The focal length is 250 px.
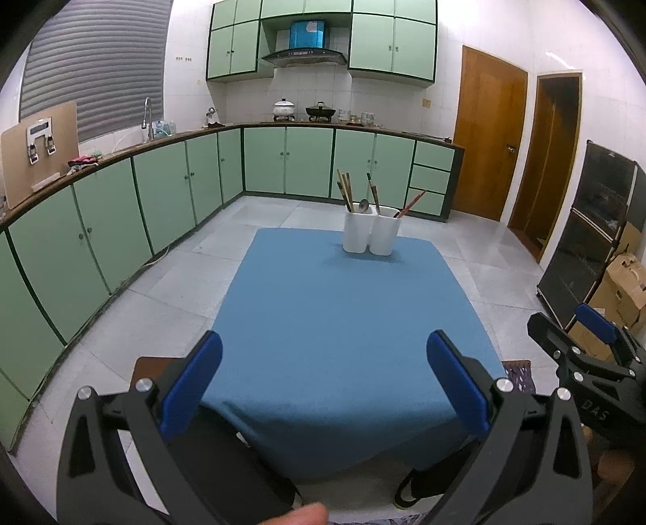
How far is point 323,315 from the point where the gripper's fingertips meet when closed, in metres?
0.368

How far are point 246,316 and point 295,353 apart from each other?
13.4cm

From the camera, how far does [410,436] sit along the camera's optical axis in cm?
31.9

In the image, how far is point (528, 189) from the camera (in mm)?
2146

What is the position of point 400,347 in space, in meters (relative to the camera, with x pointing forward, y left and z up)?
(0.433, -0.141, -0.155)

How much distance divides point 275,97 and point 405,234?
2.130 meters

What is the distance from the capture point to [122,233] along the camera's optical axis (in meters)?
1.081

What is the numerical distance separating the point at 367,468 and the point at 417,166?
2247mm

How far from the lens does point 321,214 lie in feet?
7.165

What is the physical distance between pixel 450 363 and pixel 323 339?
374 millimetres

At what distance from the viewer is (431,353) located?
0.341 ft

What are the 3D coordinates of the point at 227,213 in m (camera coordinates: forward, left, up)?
(2.118, 0.893, 0.473)

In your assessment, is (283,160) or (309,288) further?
(283,160)

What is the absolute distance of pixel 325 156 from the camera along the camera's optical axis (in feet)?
7.122

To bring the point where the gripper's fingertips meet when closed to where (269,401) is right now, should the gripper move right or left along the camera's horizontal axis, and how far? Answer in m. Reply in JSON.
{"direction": "left", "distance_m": 0.084}

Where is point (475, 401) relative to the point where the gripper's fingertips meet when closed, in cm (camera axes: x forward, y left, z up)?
(-6.5, -5.3, -1.3)

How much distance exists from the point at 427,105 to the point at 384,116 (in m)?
0.510

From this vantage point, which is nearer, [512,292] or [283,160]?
[512,292]

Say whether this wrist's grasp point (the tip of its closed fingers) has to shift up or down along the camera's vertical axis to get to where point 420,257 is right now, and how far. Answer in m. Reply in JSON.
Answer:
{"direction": "up", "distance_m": 0.059}

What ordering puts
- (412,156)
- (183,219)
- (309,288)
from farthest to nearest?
1. (412,156)
2. (183,219)
3. (309,288)

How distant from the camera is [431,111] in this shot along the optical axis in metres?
2.135

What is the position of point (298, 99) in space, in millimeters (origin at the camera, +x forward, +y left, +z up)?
(2335, 293, 1862)

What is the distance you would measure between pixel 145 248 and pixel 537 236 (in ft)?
13.476

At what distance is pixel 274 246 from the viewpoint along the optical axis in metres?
0.696

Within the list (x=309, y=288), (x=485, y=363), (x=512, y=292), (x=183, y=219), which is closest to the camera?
(x=485, y=363)

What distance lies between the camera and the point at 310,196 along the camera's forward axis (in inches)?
95.65

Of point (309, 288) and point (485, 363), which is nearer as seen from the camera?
point (485, 363)
